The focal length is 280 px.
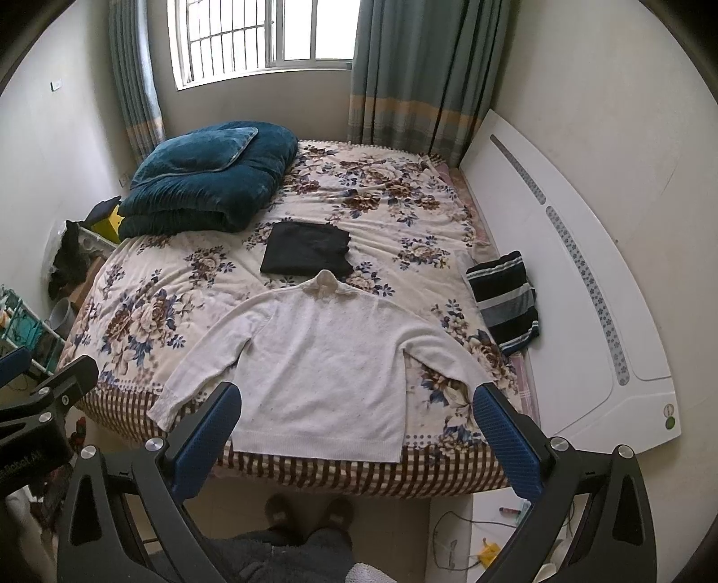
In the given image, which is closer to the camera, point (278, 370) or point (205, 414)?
point (205, 414)

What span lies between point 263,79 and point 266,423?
1.979 meters

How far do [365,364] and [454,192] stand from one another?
1060mm

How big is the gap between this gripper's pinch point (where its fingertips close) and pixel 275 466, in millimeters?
617

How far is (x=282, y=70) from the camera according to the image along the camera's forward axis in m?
1.289

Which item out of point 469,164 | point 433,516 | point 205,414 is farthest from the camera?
point 469,164

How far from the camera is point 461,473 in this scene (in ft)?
2.003

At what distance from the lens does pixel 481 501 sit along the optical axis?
58.0 centimetres

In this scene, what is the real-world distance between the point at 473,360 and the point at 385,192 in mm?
862

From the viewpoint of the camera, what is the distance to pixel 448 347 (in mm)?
820

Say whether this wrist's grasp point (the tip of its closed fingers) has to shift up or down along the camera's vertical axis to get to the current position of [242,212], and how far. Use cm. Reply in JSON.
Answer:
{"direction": "up", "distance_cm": 38.5}

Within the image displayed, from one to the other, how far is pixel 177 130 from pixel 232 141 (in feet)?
3.822

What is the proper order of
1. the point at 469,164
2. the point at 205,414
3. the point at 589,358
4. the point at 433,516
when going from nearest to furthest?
the point at 205,414, the point at 589,358, the point at 433,516, the point at 469,164

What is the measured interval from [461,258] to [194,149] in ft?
4.257

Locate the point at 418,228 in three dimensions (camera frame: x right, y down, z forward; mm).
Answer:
(237, -311, 1127)

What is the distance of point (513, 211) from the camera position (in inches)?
41.90

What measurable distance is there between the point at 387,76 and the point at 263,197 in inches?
43.54

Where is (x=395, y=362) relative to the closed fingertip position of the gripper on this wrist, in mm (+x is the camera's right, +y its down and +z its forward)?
(92, 137, 645)

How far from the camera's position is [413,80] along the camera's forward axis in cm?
126.3

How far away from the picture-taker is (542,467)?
0.064m

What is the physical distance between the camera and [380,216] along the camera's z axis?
114.2 centimetres

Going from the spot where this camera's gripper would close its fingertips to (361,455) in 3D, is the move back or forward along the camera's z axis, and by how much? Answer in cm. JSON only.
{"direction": "forward", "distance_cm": 47.8}

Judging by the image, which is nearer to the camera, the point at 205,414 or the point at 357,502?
the point at 205,414

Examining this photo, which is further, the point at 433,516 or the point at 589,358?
the point at 433,516

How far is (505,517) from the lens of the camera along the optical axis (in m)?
0.540

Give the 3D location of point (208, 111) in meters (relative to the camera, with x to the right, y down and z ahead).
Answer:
(-1.139, -1.408, 1.444)

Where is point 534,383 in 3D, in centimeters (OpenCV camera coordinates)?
(59.2, 28.1, 78.9)
